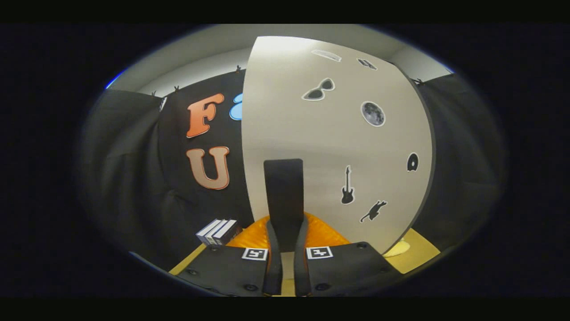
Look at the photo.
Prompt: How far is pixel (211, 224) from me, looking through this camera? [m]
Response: About 0.487 metres

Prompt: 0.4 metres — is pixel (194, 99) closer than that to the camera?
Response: No

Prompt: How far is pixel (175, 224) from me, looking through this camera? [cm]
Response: About 68.0 centimetres

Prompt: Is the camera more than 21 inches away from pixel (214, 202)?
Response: Yes

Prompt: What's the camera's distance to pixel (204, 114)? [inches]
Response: About 29.0 inches

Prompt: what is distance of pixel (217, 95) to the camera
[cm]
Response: About 75.1 centimetres

